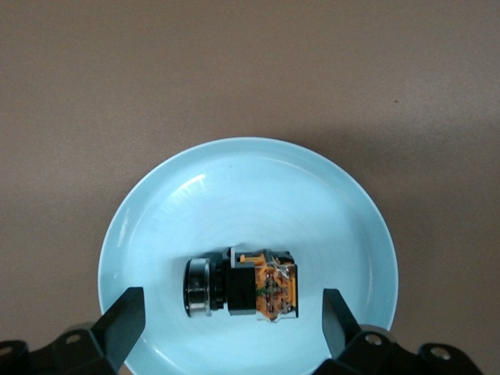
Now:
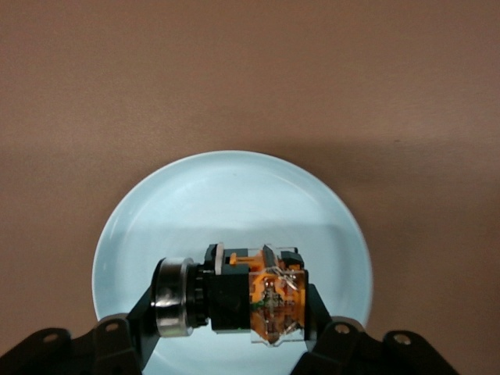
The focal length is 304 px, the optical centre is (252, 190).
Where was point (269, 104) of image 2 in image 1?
[258, 86]
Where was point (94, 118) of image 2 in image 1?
[78, 132]
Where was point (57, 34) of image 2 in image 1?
[26, 51]
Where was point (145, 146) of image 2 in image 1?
[134, 153]
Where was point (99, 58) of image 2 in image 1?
[73, 68]
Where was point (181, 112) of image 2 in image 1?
[166, 111]
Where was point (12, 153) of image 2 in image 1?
[1, 182]
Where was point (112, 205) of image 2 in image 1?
[110, 221]
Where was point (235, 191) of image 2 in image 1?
[236, 187]
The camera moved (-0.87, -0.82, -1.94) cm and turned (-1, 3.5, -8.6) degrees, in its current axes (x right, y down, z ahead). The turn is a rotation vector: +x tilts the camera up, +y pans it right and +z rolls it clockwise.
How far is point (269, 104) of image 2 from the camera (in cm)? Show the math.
Same point in image 1: (258, 86)
Lens distortion: small
With the camera's turn undone = (258, 86) rotated by (1, -3.5, 8.6) degrees = (255, 81)
Disparity in y = 81 - 104 = -23 px
Pixels from centre = 81 - 190 = -109 px
Depth = (focal length × move down - pixels from centre × move ahead) / disparity = (304 × (-0.82) - (-109) × (-1.94)) / (-23) = (-249.28 - 211.46) / (-23) = -460.74 / (-23) = 20.0 cm
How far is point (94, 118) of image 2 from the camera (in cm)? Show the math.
Same point in image 1: (78, 132)
Lens distortion: small
With the camera's turn undone = (78, 132) rotated by (1, -3.5, 8.6) degrees = (63, 96)
Disparity in x = 63 - 94 = -31 px
Pixels from centre = 63 - 252 = -189 px
Depth = (focal length × move right - pixels from centre × move ahead) / disparity = (304 × (-0.87) - (-189) × (-1.94)) / (-31) = (-264.48 - 366.66) / (-31) = -631.14 / (-31) = 20.4 cm
